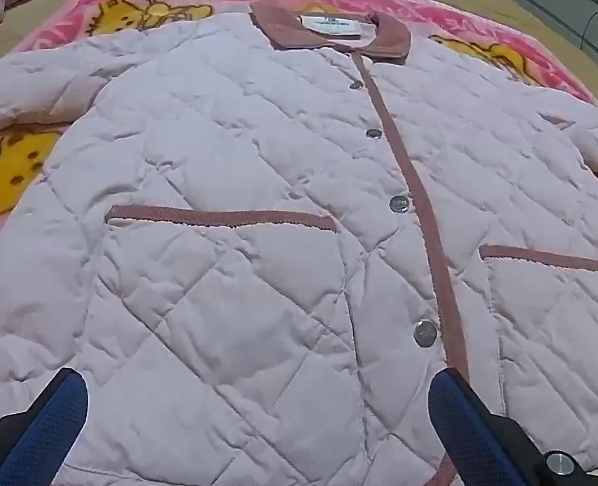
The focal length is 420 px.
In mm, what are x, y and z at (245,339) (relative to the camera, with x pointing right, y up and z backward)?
(-26, -47, -200)

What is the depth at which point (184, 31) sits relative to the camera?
483 millimetres

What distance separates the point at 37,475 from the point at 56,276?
0.497 ft

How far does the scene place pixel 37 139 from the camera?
1.169 ft

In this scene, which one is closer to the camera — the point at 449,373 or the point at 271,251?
the point at 449,373

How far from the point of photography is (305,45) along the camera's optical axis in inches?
18.94

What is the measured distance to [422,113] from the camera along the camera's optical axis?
40.1 centimetres

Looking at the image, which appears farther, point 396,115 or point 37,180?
point 396,115

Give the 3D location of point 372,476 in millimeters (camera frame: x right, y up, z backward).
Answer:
(37, -107, -171)

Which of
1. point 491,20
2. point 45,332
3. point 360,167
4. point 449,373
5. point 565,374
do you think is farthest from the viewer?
point 491,20

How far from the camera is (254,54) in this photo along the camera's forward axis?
450 mm

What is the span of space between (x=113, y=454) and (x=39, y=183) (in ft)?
0.629

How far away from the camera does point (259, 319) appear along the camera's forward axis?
207 millimetres

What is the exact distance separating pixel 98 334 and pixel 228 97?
259 mm

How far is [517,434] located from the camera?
79 millimetres

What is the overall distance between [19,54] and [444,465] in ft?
2.000

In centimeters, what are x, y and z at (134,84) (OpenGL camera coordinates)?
(-15.8, 15.8, -36.8)

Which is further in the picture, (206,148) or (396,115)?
(396,115)

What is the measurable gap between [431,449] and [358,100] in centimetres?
32.9

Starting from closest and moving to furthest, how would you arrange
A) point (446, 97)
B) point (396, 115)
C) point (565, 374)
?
point (565, 374) < point (396, 115) < point (446, 97)

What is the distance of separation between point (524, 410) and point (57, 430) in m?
0.214

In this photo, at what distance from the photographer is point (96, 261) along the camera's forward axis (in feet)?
0.700

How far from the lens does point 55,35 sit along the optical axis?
518mm
